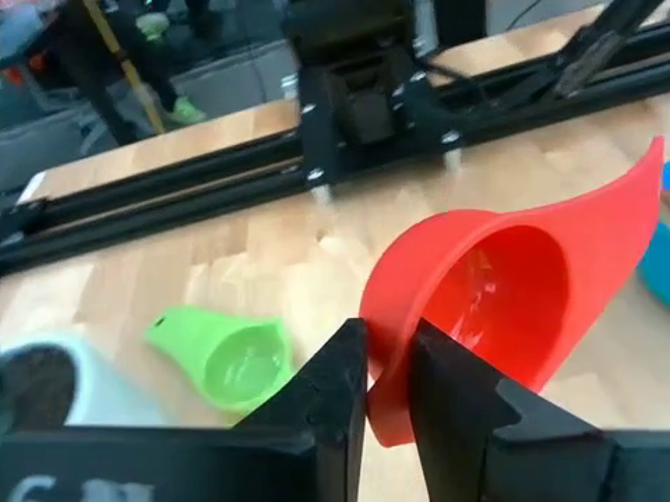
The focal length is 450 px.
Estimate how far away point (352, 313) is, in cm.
28.3
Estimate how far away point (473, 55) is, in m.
0.45
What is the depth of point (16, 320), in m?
0.36
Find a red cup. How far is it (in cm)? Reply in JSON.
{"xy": [511, 278], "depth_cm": 12.9}
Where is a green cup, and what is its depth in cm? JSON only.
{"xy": [232, 350], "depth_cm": 26.5}
